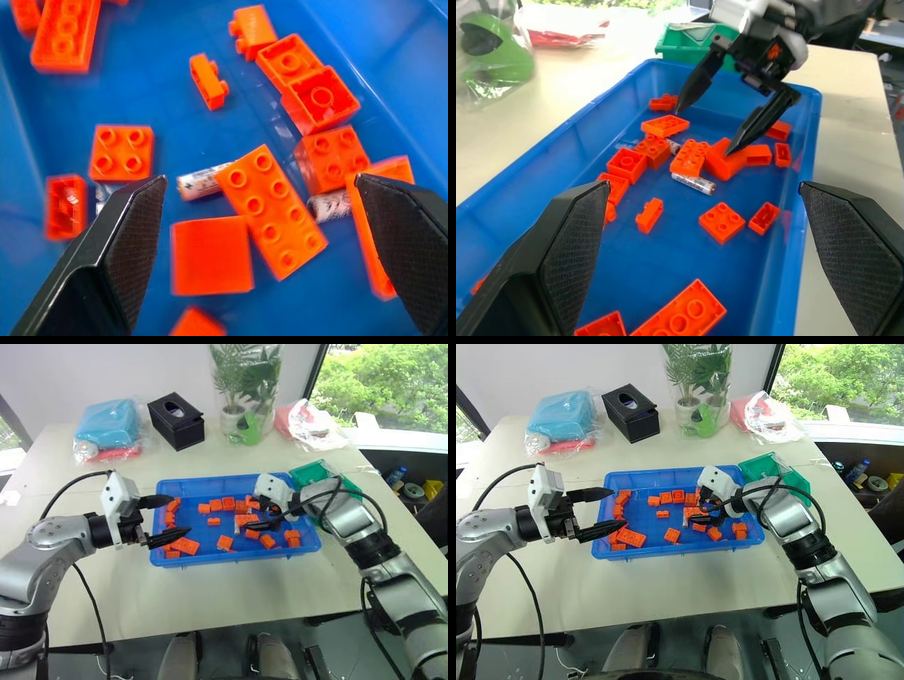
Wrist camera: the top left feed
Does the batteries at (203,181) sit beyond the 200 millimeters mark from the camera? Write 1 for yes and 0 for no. 0
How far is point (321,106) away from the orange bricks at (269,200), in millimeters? 59
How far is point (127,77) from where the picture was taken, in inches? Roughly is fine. 7
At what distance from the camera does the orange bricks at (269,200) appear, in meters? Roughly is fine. 0.13
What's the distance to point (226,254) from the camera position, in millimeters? 120
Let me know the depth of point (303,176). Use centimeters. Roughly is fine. 15
